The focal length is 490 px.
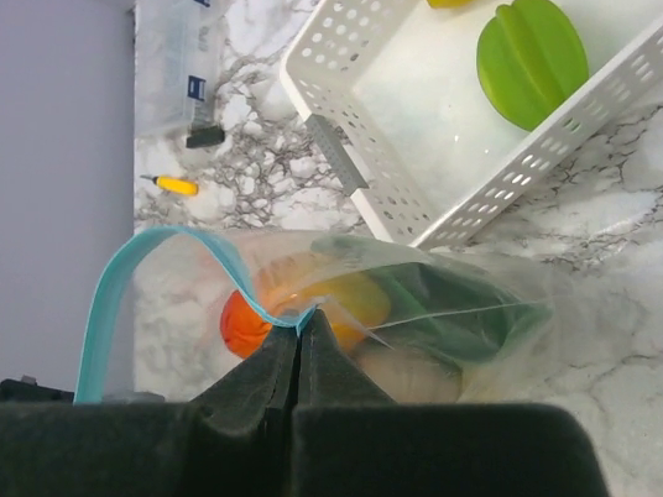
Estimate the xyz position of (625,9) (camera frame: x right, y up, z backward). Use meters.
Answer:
(0.188, 0.153, -0.313)

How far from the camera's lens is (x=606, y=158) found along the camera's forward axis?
0.319 m

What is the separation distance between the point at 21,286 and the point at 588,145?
0.735 meters

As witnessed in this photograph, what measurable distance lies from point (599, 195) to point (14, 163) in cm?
74.8

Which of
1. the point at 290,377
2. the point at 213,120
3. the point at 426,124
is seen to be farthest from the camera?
the point at 213,120

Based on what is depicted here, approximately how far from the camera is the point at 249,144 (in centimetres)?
57.3

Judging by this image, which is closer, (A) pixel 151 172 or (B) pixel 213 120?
(B) pixel 213 120

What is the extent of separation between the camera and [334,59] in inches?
16.68

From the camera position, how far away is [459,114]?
1.276 ft

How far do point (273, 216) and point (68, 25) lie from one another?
1.737 ft

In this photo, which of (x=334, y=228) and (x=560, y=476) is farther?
(x=334, y=228)

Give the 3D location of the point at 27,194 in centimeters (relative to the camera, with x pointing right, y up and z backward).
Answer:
(-45.0, 8.0, -70.9)

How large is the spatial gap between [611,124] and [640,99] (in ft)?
0.068

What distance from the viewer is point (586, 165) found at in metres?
0.327

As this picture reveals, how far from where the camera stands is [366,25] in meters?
0.413

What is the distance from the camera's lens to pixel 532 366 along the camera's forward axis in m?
0.344

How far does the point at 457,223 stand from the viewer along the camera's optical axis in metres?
0.326

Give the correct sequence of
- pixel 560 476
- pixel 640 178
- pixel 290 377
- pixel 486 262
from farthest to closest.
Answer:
pixel 486 262 → pixel 640 178 → pixel 290 377 → pixel 560 476

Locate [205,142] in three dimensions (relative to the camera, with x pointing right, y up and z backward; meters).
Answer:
(-0.161, 0.136, -0.623)

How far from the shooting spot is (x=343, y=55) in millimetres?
425

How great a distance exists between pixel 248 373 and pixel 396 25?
0.403 m

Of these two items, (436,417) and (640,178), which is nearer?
(436,417)

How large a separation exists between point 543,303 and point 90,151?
723mm
